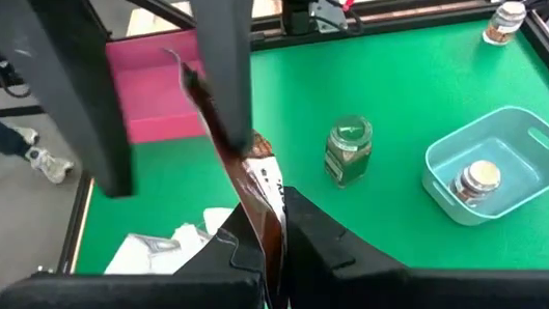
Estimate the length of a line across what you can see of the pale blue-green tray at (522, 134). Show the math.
True size ≈ 11.3 cm
Opposite edges: (473, 121), (522, 204)
Size in the image = √((522 - 473)² + (204 - 121)²) = 96 px
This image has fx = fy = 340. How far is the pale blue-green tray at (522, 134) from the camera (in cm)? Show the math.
Distance = focal length · true size / size in the image = 340 · 11.3 / 96 = 40.0 cm
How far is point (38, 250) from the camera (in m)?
1.356
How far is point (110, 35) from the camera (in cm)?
61.5
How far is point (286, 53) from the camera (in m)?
0.620
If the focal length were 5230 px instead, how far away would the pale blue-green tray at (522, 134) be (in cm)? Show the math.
Distance = focal length · true size / size in the image = 5230 · 11.3 / 96 = 615.6 cm
